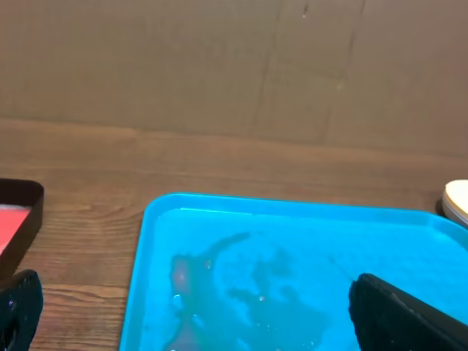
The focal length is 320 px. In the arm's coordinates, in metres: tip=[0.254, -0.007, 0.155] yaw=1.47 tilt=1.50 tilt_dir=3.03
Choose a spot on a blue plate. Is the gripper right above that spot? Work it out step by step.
Blue plate: pixel (249, 263)
Spot straight below the gripper: below the image
Gap right in the image ≈ 0.076 m
Gap up in the image ≈ 0.177 m
Image right, in the arm's axes = (cos(yaw), sin(yaw)) = (cos(1.47), sin(1.47)) = (0.101, 0.995)
Image up, in the arm's axes = (-sin(yaw), cos(yaw)) = (-0.995, 0.101)
Move = gap right × image right + gap up × image up = 0.076 × (0.101, 0.995) + 0.177 × (-0.995, 0.101) = (-0.168, 0.093) m
Target = tip + move = (0.254, -0.007) + (-0.168, 0.093) = (0.086, 0.086) m
Length of the move = √((-0.168)² + 0.093²) = 0.192 m
Lined up (within 0.02 m)? 0.192 ≥ 0.02, so no
